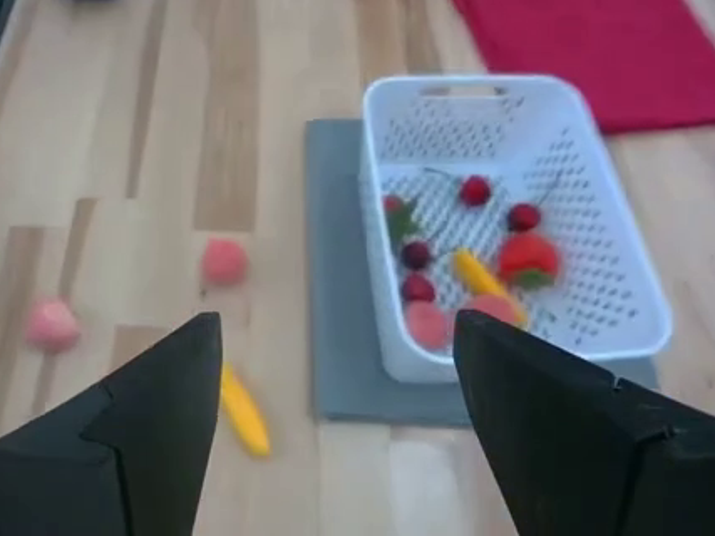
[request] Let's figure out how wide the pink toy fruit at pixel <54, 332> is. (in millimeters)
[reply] approximately 28 mm
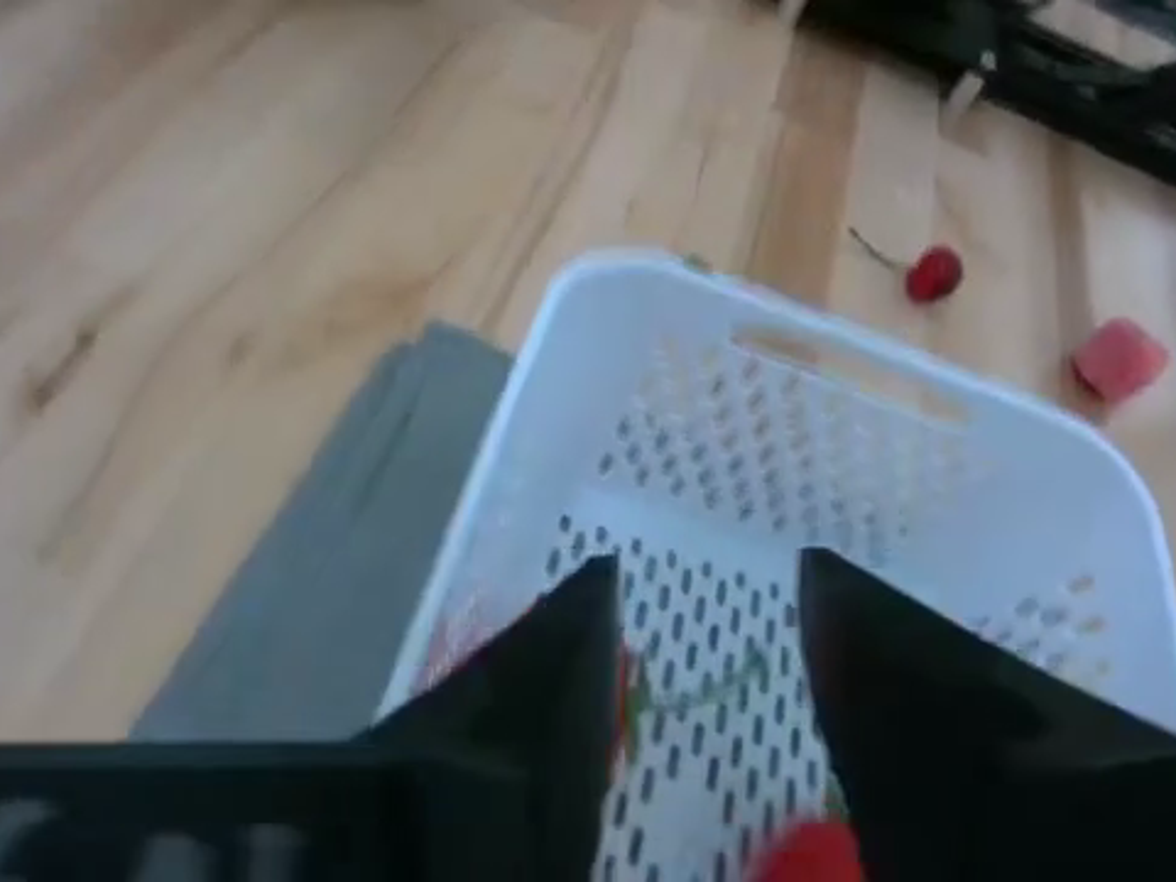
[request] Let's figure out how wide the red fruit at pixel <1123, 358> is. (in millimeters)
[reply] approximately 30 mm
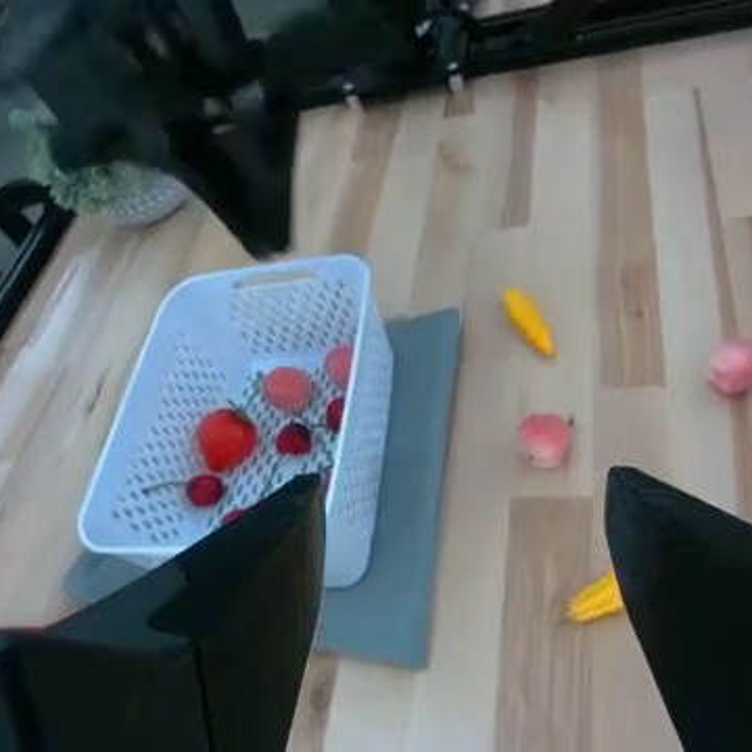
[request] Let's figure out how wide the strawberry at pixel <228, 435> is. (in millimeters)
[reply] approximately 37 mm
